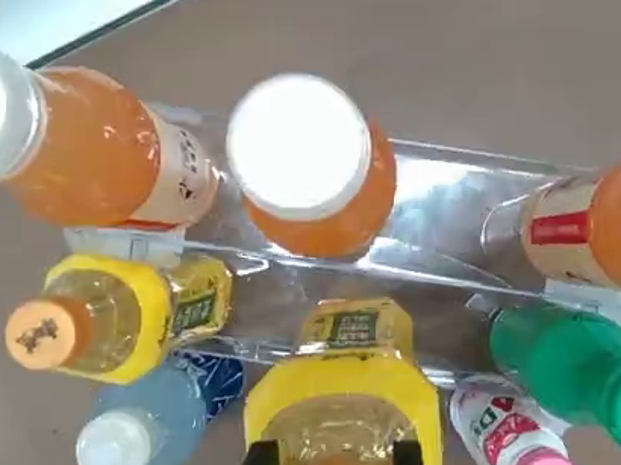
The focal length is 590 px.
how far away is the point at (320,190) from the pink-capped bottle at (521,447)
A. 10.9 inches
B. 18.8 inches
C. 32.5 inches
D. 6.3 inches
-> A
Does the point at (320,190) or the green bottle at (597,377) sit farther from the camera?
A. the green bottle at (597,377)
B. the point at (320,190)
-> A
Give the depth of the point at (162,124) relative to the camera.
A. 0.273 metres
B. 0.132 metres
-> A
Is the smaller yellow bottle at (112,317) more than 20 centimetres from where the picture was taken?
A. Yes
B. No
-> A
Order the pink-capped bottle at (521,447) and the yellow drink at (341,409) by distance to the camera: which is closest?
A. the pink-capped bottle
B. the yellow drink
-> B
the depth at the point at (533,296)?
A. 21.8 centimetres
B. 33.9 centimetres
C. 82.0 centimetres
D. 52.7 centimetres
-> B
